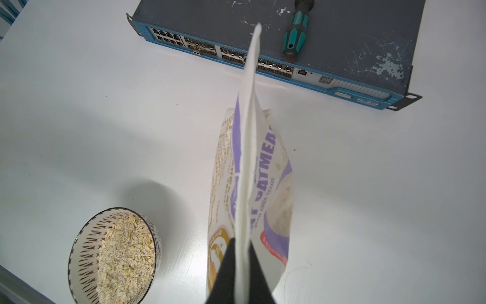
Please give the horizontal and the vertical move that line up the jaws with the green-handled screwdriver @ [294, 36]. The move is 72 millimetres right and 112 millimetres up.
What distance along the pointing axis separates the jaws from the green-handled screwdriver @ [294, 36]? 203 millimetres more.
